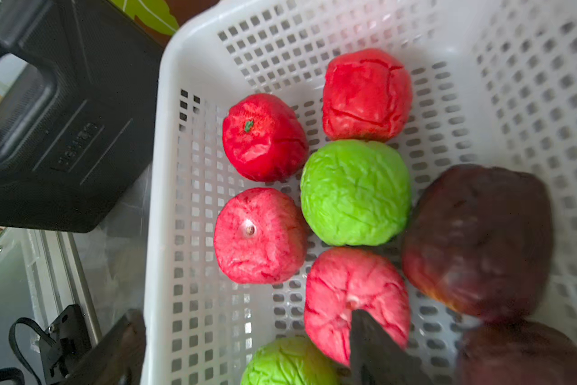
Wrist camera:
### In an image editor, if I drag the gripper horizontally until it overlaps the dark maroon apple at (479, 239), which direction, right or left, do I drag?
right

### Suppose the white basket at (516, 22) gets nudged to the left in the picture; would it end up more centred?
yes

